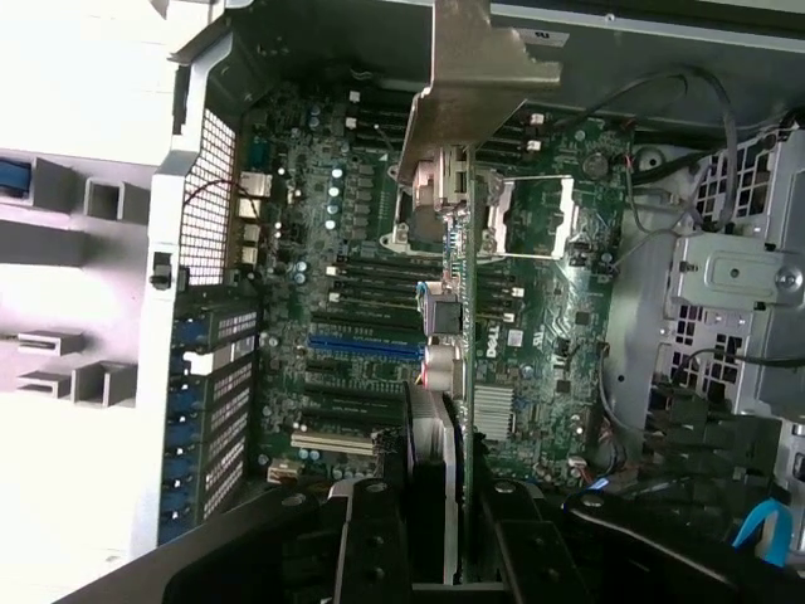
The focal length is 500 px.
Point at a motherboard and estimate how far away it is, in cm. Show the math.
Position in the image: (345, 246)
Edge pixels: (255, 282), (610, 288)
Span in the image = √((610 - 255)² + (288 - 282)²) = 355 px
True span ≈ 29.3 cm
Distance = focal length · true span / span in the image = 500 · 29.3 / 355 = 41.3 cm
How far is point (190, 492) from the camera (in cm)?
30.7
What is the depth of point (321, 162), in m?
0.400
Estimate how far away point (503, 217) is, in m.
0.393
